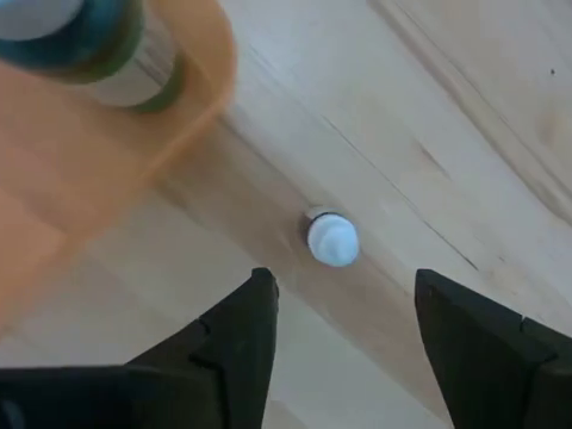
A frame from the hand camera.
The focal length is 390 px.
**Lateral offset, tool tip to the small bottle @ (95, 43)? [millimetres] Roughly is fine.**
left 57 mm

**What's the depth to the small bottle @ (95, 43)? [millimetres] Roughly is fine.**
83 mm

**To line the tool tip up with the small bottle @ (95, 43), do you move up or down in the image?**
up

